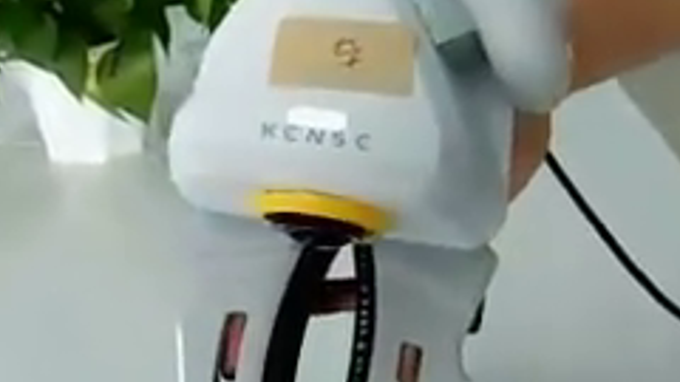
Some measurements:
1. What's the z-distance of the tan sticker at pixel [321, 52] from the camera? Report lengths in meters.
0.102
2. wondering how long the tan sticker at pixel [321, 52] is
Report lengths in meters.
0.024
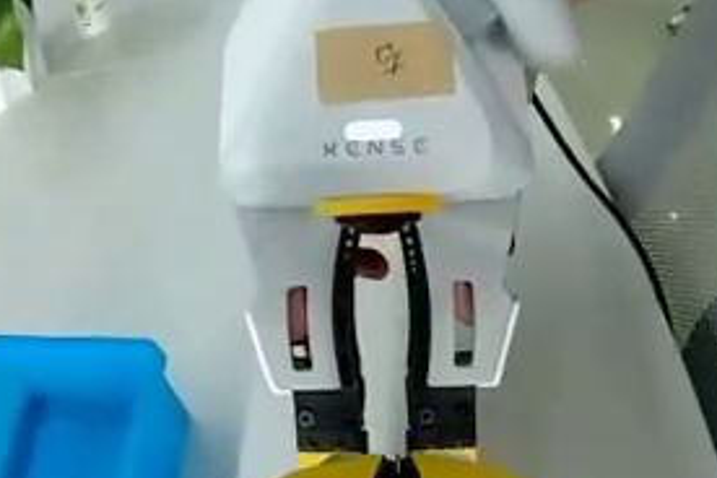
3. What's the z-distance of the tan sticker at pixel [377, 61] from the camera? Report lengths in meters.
0.116
